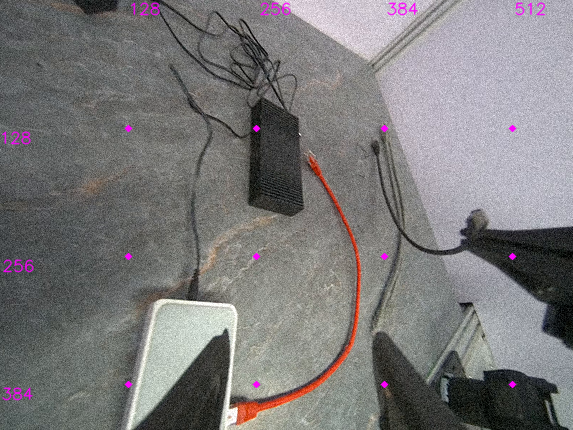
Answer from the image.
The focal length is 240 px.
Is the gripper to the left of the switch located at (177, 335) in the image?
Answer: no
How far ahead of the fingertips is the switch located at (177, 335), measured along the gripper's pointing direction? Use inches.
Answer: 2.6 inches
